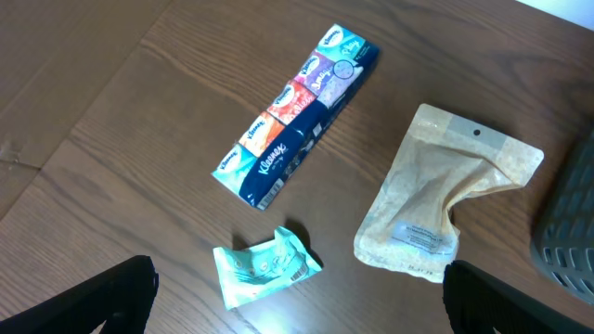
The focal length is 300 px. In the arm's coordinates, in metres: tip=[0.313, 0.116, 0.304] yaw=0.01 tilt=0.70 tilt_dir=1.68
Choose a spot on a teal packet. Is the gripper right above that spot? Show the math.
Teal packet: pixel (258, 269)
Where the gripper would land: (318, 249)
Error right in the picture: about -0.074 m
Error up in the picture: about -0.025 m
Picture right, in the arm's axes = (cos(yaw), sin(yaw)) = (cos(0.01), sin(0.01)) = (1.000, 0.010)
Picture up, in the arm's axes = (-sin(yaw), cos(yaw)) = (-0.010, 1.000)
Move = error right * picture right + error up * picture up = -0.074 * (1.000, 0.010) + (-0.025) * (-0.010, 1.000) = (-0.074, -0.026) m
Goal = tip + move = (0.313, 0.116) + (-0.074, -0.026) = (0.239, 0.090) m
Distance to move = sqrt((-0.074)^2 + (-0.026)^2) = 0.078 m
Lined up (within 0.02 m)? 0.078 >= 0.02, so no
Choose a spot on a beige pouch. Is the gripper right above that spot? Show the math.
Beige pouch: pixel (460, 161)
Where the gripper would land: (318, 249)
Error right in the picture: about 0.177 m
Error up in the picture: about 0.105 m
Picture right, in the arm's axes = (cos(yaw), sin(yaw)) = (cos(0.01), sin(0.01)) = (1.000, 0.010)
Picture up, in the arm's axes = (-sin(yaw), cos(yaw)) = (-0.010, 1.000)
Move = error right * picture right + error up * picture up = 0.177 * (1.000, 0.010) + 0.105 * (-0.010, 1.000) = (0.176, 0.107) m
Goal = tip + move = (0.313, 0.116) + (0.176, 0.107) = (0.489, 0.223) m
Distance to move = sqrt(0.176^2 + 0.107^2) = 0.206 m
Lined up (within 0.02 m)? 0.206 >= 0.02, so no
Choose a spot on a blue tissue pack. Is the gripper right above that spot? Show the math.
Blue tissue pack: pixel (254, 174)
Where the gripper would land: (318, 249)
Error right in the picture: about -0.075 m
Error up in the picture: about 0.089 m
Picture right, in the arm's axes = (cos(yaw), sin(yaw)) = (cos(0.01), sin(0.01)) = (1.000, 0.010)
Picture up, in the arm's axes = (-sin(yaw), cos(yaw)) = (-0.010, 1.000)
Move = error right * picture right + error up * picture up = -0.075 * (1.000, 0.010) + 0.089 * (-0.010, 1.000) = (-0.076, 0.088) m
Goal = tip + move = (0.313, 0.116) + (-0.076, 0.088) = (0.237, 0.204) m
Distance to move = sqrt((-0.076)^2 + 0.088^2) = 0.116 m
Lined up (within 0.02 m)? 0.116 >= 0.02, so no
